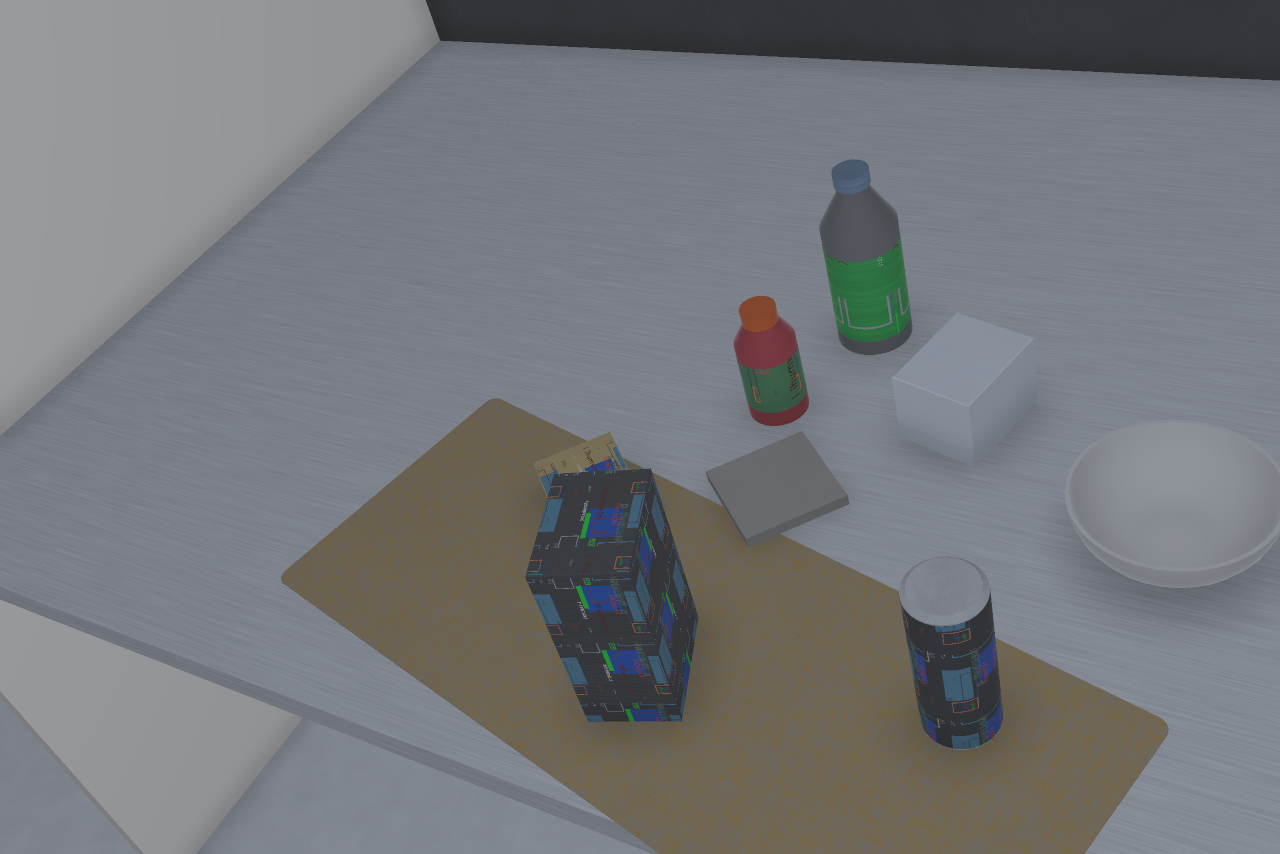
(1) i need the depth for pixel column 100, row 231
A. 29.2 inches
B. 58.2 inches
Solution: B.
(2) Estimate the distance from the camera to the can at column 952, row 651.
A. 32.1 inches
B. 18.7 inches
Solution: A.
(3) does the bottle at column 770, row 364 exceed 30 inches in distance from the camera
A. Yes
B. No
Solution: A.
(4) Along the viewing direction, how far away is the tile at column 776, row 488?
A. 10.9 inches
B. 21.6 inches
C. 5.5 inches
D. 42.7 inches
Solution: D.
(5) Find the depth of the box at column 615, row 595.
A. 17.2 inches
B. 34.3 inches
Solution: B.
(6) What distance separates pixel column 301, row 344 from the camera?
A. 29.4 inches
B. 105.1 inches
C. 55.6 inches
D. 198.5 inches
Solution: C.
